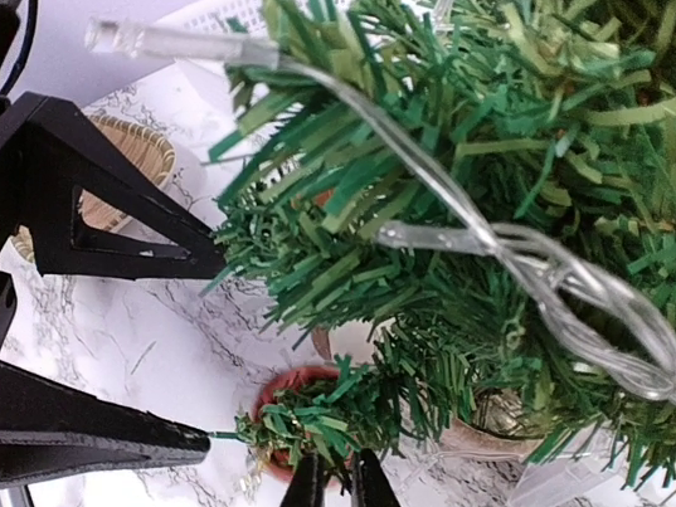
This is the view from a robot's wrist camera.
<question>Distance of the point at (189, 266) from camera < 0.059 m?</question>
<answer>no</answer>
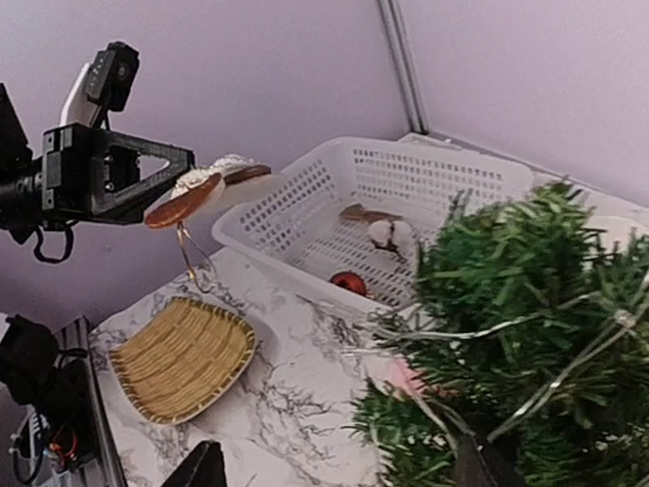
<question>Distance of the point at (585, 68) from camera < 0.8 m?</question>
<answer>yes</answer>
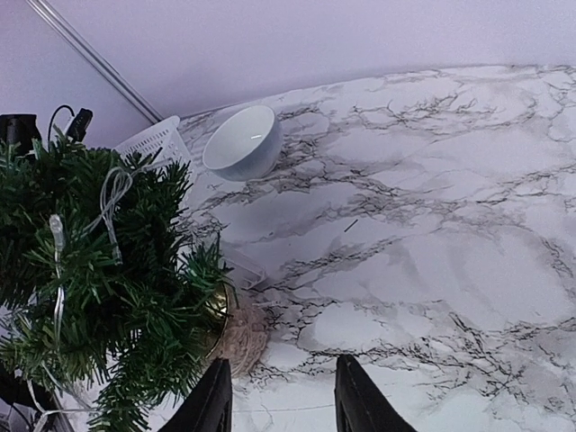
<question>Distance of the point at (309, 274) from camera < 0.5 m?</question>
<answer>yes</answer>
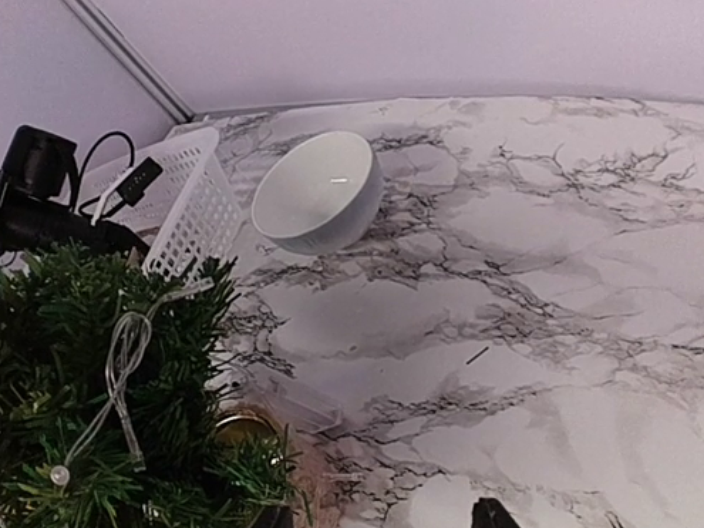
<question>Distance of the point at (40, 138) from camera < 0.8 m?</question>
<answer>yes</answer>
